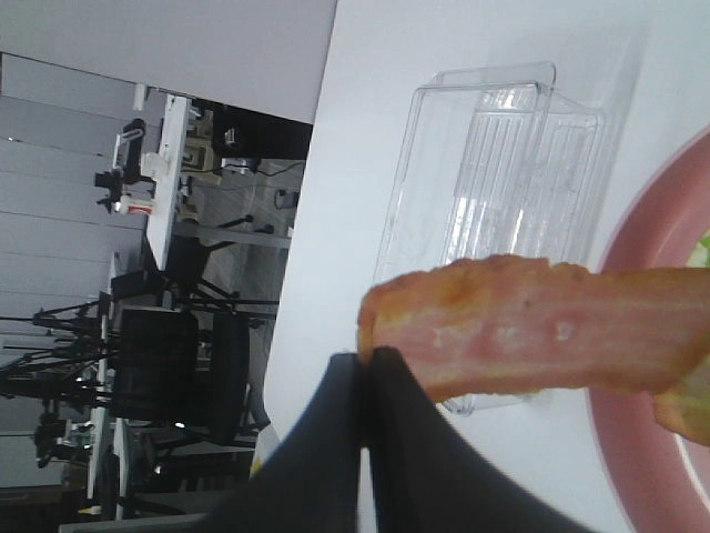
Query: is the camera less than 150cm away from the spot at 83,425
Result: no
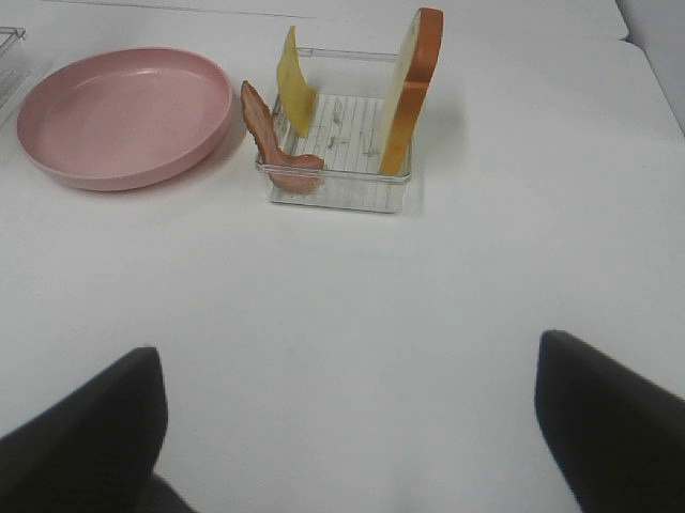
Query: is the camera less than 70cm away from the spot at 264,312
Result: yes
